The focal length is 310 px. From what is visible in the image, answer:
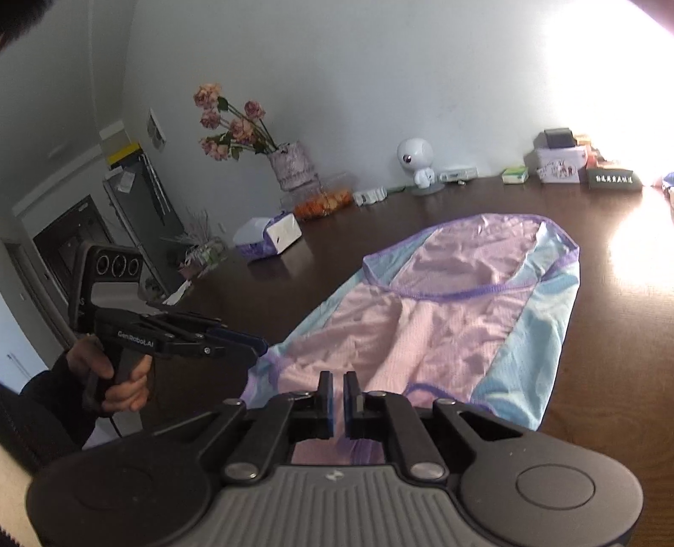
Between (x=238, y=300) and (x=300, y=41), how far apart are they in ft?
2.612

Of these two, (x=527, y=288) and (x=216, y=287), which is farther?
(x=216, y=287)

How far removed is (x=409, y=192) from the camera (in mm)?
768

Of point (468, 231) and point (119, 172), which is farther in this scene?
point (119, 172)

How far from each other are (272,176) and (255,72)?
53.4cm

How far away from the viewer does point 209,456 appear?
0.190 ft

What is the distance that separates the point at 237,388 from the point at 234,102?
4.182 feet

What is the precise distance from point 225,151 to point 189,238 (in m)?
1.708

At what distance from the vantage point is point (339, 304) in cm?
38.4

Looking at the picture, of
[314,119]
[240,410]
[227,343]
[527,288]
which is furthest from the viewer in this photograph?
[314,119]

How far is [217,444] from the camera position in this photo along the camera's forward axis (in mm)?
64

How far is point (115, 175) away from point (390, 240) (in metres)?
3.422

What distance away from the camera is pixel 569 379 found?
169mm

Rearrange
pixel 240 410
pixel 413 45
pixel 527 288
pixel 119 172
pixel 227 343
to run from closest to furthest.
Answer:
pixel 240 410 < pixel 227 343 < pixel 527 288 < pixel 413 45 < pixel 119 172

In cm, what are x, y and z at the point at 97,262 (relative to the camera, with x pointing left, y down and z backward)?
(22.7, -1.7, -23.8)

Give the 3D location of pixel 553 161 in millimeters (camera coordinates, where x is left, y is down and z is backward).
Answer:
(-395, -218, -458)

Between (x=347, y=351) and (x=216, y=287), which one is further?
(x=216, y=287)

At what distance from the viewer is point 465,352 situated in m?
0.242

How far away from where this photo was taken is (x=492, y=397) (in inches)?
7.34

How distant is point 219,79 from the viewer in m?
1.169

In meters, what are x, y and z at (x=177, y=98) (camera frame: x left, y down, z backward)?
(0.995, -1.147, -1.607)

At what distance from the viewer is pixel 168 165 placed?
8.070ft

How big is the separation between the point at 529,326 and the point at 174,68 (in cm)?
208.4
